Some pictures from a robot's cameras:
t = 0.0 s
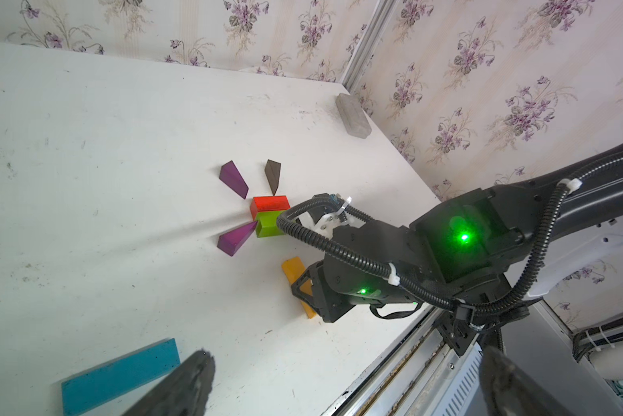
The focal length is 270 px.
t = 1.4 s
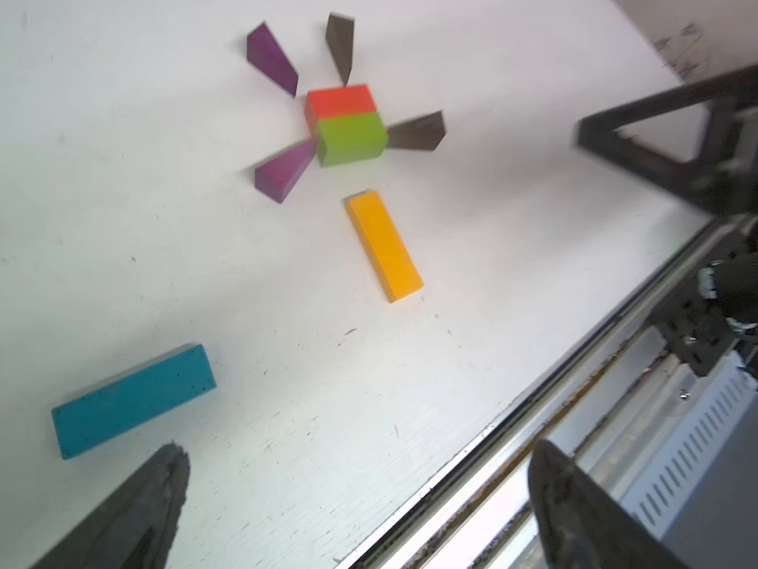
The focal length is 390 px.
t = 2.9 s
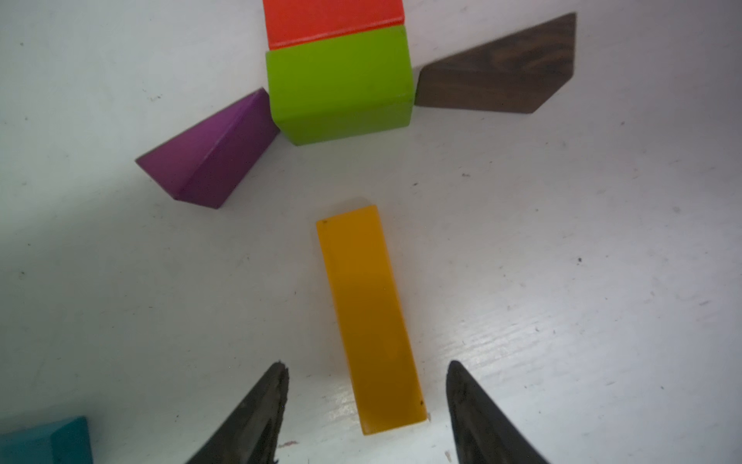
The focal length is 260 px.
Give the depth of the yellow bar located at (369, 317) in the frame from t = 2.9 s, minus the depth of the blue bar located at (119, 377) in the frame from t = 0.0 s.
-15.1cm
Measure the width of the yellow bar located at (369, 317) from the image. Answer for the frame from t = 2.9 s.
~2.9cm
